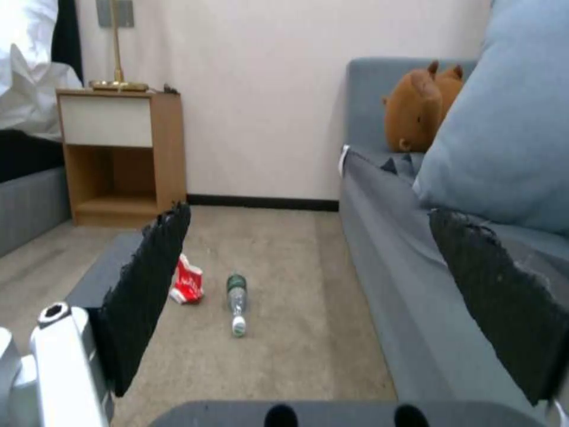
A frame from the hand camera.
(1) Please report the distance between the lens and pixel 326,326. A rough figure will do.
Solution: 77 cm
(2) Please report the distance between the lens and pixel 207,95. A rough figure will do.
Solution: 148 cm
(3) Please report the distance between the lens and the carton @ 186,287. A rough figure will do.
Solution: 83 cm
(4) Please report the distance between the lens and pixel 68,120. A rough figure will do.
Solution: 117 cm
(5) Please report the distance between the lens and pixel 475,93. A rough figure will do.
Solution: 46 cm
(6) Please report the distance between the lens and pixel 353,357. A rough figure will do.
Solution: 68 cm
